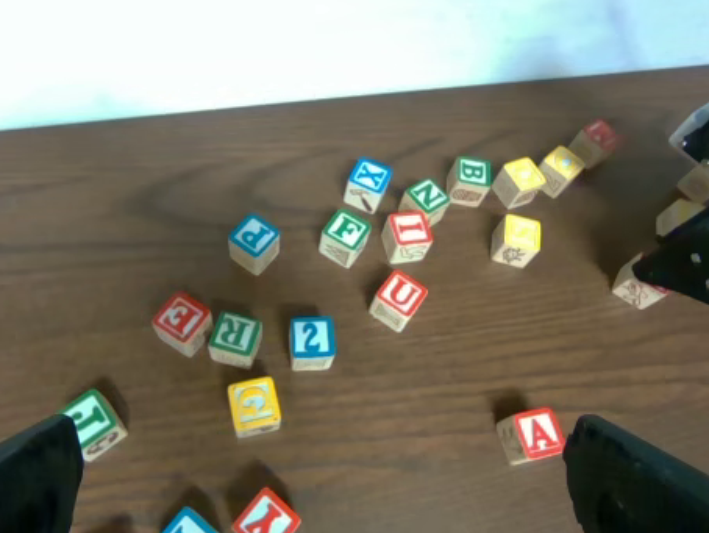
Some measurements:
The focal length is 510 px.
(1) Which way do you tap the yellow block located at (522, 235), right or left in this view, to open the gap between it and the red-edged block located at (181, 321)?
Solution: right
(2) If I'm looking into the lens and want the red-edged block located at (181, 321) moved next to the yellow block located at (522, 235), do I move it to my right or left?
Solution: left
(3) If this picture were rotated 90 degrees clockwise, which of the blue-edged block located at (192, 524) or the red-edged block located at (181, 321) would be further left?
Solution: the blue-edged block
